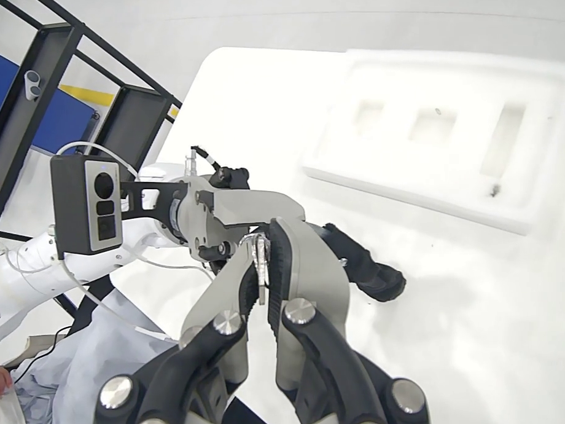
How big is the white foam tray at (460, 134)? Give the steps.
Actual size: about 29.1 cm
Edge pixels: (339, 92), (555, 151)
Size in pixels = sqrt((555 - 339)^2 + (151 - 92)^2) = 224 px
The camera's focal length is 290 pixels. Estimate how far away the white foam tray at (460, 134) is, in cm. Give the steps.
Distance from the camera = focal length * actual size / size in pixels = 290 * 29.1 / 224 = 37.7 cm
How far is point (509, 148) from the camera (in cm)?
33.1
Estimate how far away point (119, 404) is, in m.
0.067
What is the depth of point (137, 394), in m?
0.069
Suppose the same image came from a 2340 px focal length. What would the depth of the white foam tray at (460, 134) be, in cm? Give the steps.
Distance from the camera = focal length * actual size / size in pixels = 2340 * 29.1 / 224 = 304.0 cm
